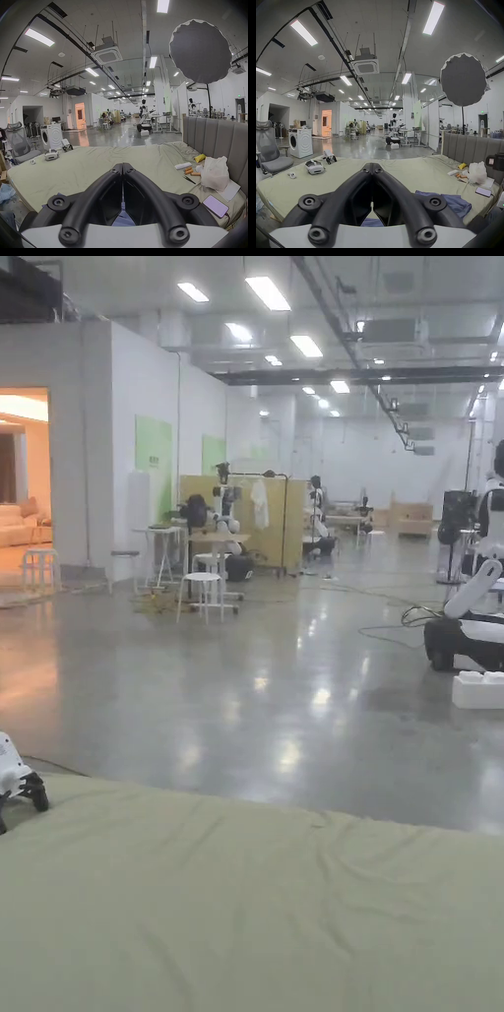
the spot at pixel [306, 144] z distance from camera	2.05 meters
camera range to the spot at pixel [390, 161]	1.17 meters
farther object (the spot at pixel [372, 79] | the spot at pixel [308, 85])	the spot at pixel [372, 79]
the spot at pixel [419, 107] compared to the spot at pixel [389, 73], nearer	the spot at pixel [419, 107]
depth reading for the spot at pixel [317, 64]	4.45 meters
